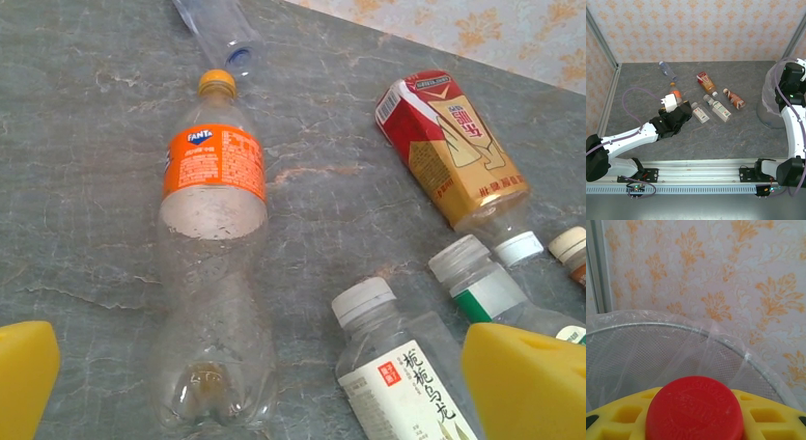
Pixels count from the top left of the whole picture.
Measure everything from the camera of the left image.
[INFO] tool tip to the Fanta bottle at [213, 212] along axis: 137 mm
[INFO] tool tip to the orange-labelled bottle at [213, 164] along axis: 164 mm
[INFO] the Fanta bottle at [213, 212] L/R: left
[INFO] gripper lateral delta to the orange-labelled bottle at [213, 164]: 29 mm left
